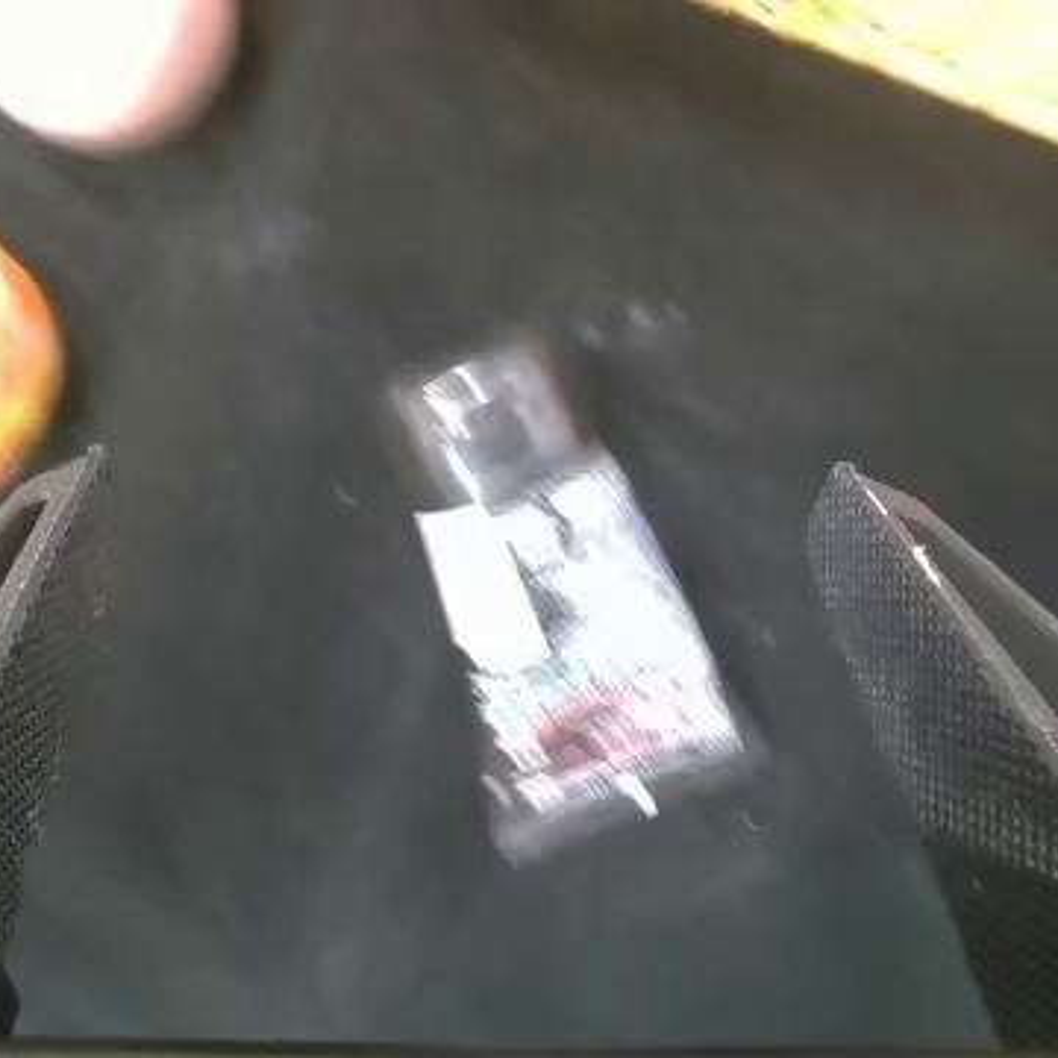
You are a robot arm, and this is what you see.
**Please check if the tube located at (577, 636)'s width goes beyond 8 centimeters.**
No.

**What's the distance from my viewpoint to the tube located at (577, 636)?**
Roughly 22.6 centimeters.

